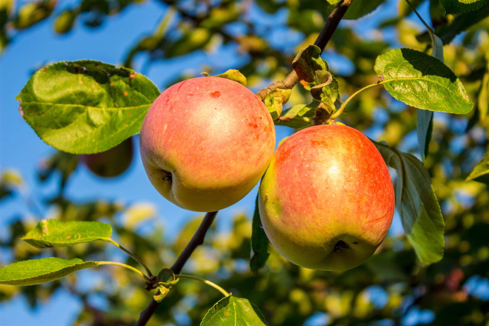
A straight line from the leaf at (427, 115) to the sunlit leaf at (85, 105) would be 188 mm long.
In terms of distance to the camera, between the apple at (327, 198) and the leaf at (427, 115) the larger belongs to the leaf.
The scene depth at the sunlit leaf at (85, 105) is 404 mm.
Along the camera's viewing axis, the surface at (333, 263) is 350 mm out.
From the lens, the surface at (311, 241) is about 332 mm away.
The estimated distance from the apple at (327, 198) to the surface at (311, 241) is 22 mm.
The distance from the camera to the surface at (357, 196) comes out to 327 mm.
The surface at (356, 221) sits 327 mm from the camera.
